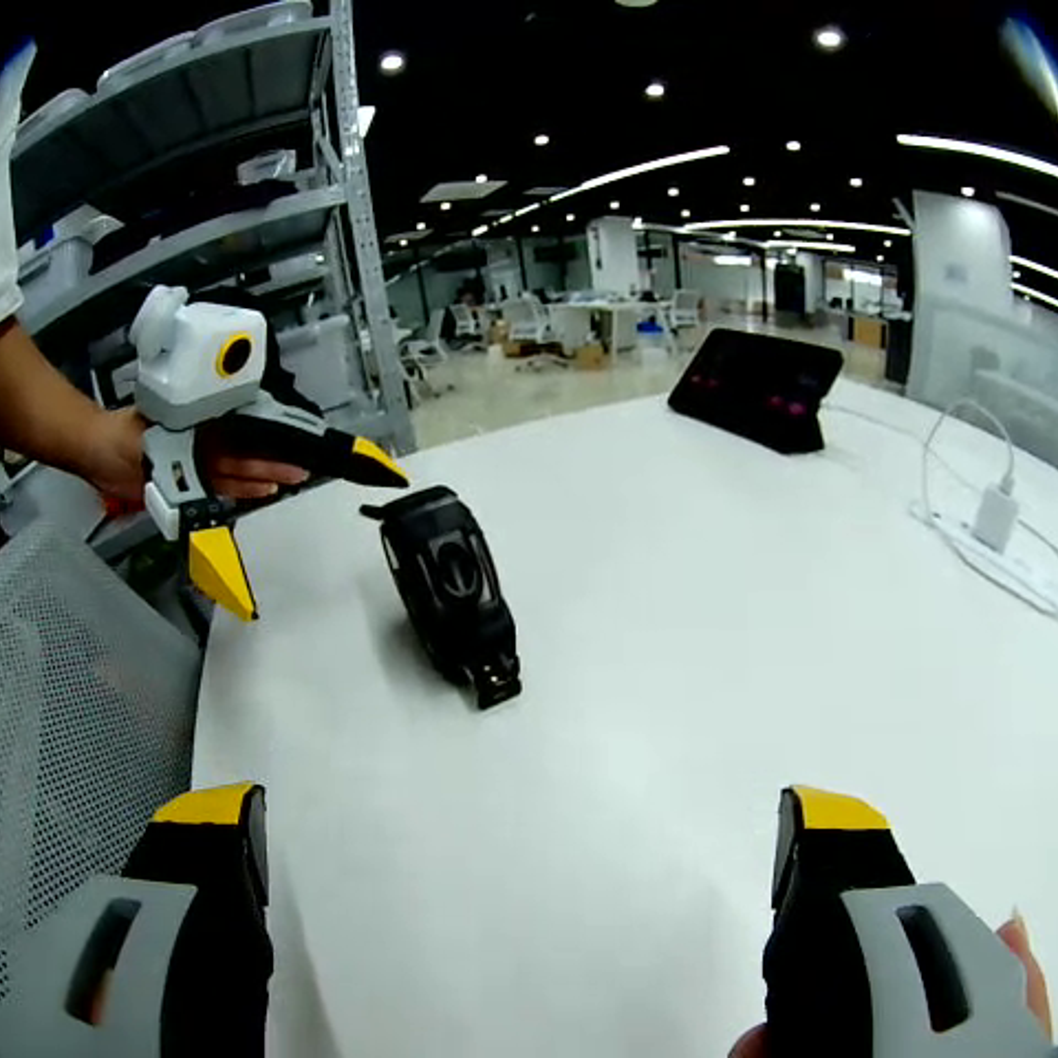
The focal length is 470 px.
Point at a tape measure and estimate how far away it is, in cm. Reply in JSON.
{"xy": [450, 585], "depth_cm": 21.3}
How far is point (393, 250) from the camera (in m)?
4.766
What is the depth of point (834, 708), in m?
0.185
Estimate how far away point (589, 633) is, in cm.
25.7
